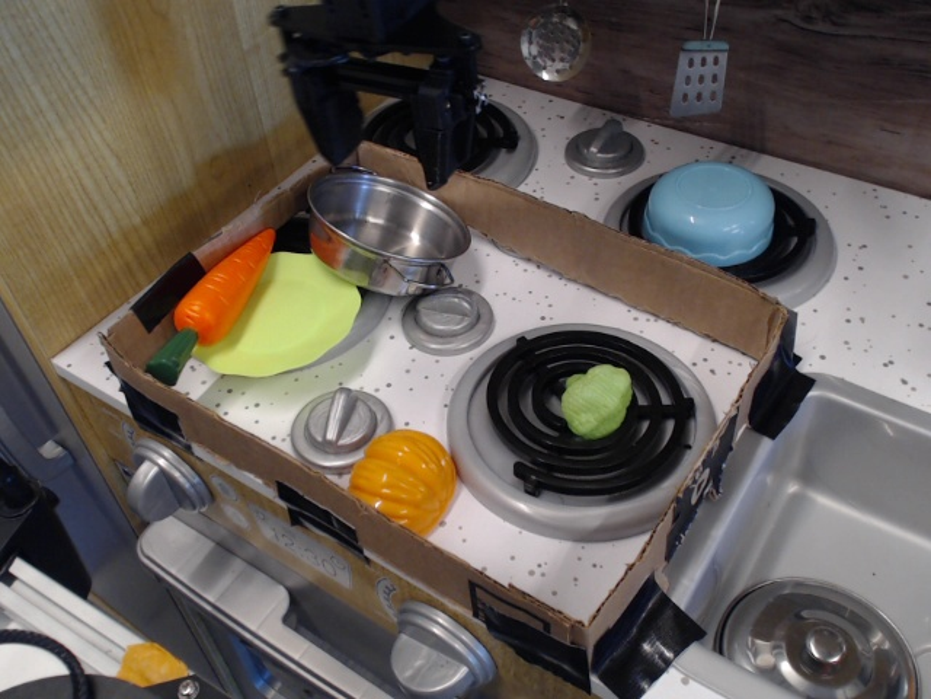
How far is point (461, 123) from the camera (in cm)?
38.3
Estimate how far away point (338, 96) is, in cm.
40.1
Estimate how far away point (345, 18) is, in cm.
34.7
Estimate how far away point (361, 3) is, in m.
0.338
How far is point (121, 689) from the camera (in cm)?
27.1
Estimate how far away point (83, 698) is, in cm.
27.0
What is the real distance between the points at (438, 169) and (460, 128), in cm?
2.3
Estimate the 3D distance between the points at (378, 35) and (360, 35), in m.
0.009
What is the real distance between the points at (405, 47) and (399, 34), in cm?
1.1
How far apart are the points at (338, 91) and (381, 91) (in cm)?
3.2
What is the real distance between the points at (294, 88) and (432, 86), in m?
0.072
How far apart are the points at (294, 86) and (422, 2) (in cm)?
6.7
